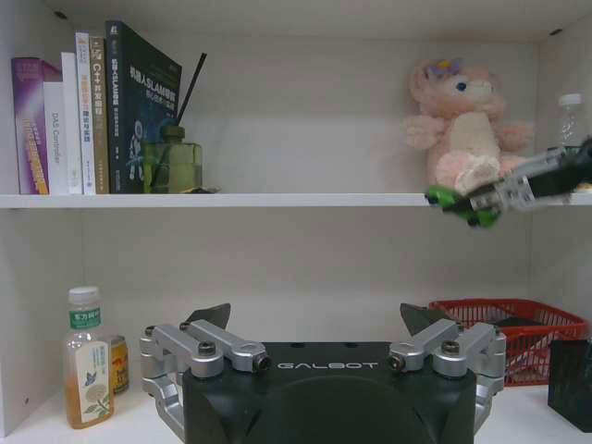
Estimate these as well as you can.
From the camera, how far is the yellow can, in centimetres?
Approx. 62.9 centimeters

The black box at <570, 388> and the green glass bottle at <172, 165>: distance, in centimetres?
Approx. 72.1 centimeters

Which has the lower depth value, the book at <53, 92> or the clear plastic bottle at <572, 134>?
The book

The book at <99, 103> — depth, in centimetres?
Approx. 54.5 centimeters

